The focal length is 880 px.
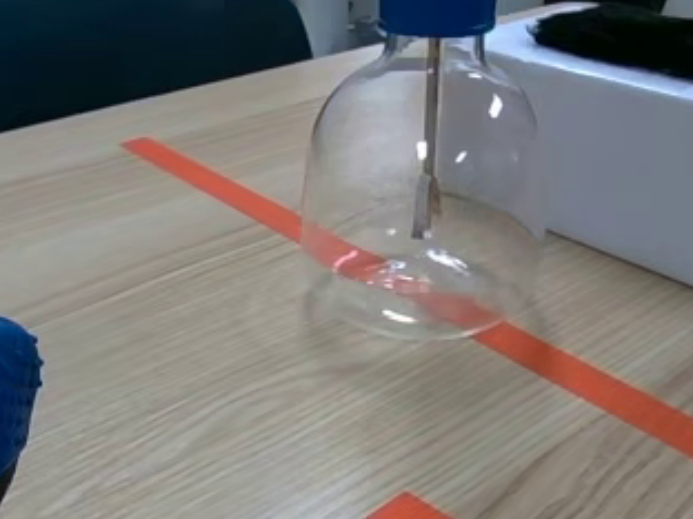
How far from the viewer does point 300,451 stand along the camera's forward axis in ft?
0.912

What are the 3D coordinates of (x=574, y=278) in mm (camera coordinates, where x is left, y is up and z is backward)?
(-99, -9, -388)

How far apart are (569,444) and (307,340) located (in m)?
0.106

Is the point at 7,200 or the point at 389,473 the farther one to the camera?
the point at 7,200

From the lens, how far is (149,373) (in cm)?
31.3

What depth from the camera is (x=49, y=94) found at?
0.601m

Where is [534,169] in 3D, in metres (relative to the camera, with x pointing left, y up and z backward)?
(-0.067, 0.032, -0.325)

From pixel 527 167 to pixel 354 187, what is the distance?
2.44 inches

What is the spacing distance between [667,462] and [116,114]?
1.353 ft

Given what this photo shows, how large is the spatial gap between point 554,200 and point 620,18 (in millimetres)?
93

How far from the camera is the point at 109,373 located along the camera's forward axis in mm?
312

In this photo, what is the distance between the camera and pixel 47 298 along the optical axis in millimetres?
360

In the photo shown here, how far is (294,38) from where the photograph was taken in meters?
0.712

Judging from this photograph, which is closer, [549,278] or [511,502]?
[511,502]

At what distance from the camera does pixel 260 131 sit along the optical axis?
0.544 metres

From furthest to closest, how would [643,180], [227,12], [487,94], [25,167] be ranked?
[227,12]
[25,167]
[643,180]
[487,94]

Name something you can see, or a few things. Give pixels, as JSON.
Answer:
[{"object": "glass flask", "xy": [427, 154]}]

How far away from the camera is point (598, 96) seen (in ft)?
1.269
